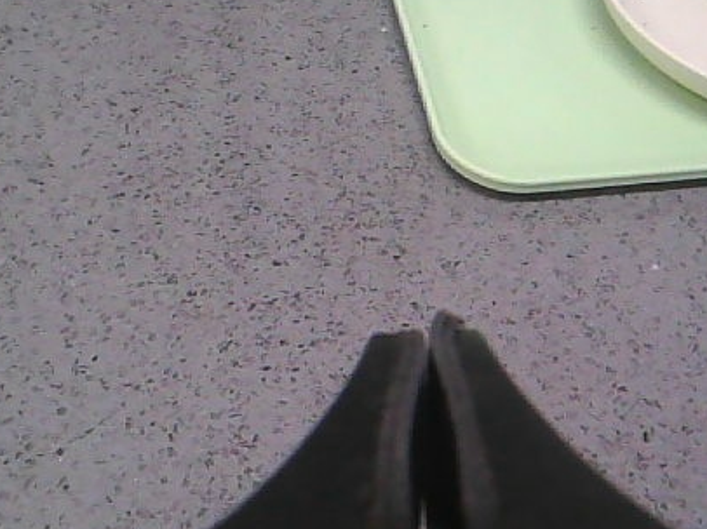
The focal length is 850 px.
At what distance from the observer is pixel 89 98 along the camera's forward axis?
0.37m

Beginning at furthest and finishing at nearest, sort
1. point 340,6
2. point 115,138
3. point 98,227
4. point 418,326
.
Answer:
point 340,6
point 115,138
point 98,227
point 418,326

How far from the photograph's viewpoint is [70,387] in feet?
0.94

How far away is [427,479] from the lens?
0.357 ft

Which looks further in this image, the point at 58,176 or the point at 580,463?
the point at 58,176

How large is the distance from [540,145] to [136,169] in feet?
0.55

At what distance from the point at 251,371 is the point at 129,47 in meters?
0.18

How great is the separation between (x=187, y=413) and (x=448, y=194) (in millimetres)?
132

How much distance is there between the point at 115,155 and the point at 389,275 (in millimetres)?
122

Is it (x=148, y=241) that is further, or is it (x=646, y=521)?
(x=148, y=241)

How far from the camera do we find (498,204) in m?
0.34

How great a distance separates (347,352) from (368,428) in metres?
0.20

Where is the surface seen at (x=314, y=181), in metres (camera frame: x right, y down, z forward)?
(-0.016, -0.033, 0.344)

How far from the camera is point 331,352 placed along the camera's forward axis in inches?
11.68

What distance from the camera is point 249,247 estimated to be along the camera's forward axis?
0.32m

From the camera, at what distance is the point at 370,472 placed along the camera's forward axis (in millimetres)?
83

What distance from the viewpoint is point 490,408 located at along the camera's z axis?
0.313 feet

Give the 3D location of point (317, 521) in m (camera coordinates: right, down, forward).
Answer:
(-0.003, 0.021, 0.075)

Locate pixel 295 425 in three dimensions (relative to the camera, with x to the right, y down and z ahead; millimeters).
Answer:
(-18, 51, 280)

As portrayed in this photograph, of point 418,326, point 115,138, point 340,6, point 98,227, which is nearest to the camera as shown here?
point 418,326

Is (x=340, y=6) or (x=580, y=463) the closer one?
(x=580, y=463)

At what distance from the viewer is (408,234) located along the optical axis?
1.081 ft

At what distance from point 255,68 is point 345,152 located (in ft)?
0.22
